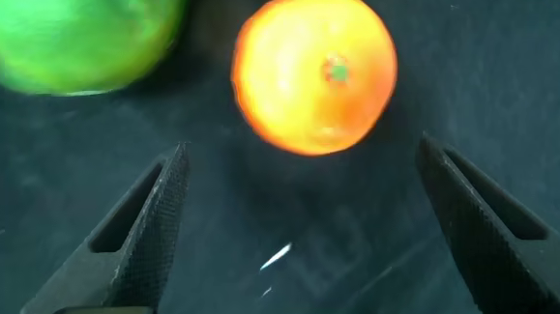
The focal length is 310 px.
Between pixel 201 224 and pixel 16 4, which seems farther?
pixel 201 224

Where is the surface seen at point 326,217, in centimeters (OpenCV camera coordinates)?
(2.9, 3.9, 19.8)

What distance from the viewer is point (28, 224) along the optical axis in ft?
0.490

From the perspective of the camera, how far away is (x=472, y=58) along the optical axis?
20.7 centimetres

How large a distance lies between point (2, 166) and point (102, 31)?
3.70 inches

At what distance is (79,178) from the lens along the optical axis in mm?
153

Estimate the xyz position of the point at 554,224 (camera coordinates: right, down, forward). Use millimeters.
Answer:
(227, 56, 257)

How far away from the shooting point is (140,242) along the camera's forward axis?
0.082 meters

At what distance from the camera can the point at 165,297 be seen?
175 millimetres

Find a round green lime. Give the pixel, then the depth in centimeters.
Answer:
(75, 37), 9.8 centimeters

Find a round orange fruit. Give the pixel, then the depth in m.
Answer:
(314, 71), 0.124 m

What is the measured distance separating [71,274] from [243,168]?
0.112 m

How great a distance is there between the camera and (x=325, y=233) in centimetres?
20.0

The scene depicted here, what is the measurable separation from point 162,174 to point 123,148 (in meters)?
0.070

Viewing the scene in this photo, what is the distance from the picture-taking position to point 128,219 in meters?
0.088

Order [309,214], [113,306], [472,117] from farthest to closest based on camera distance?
[472,117], [309,214], [113,306]

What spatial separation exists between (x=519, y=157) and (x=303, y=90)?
204mm

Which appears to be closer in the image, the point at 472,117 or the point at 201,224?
the point at 201,224

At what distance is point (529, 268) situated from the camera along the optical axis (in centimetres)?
6.8
